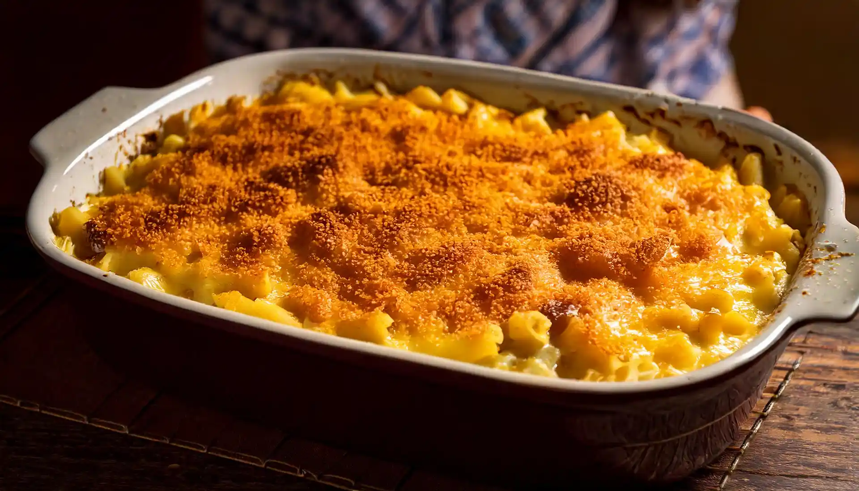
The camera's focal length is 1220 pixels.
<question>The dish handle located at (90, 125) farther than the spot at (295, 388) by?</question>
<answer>9.9 cm.</answer>
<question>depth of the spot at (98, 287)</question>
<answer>45.7 cm.</answer>
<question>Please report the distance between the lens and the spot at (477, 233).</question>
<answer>49.9 cm.</answer>
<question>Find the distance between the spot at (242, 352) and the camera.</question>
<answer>44.3 cm.</answer>
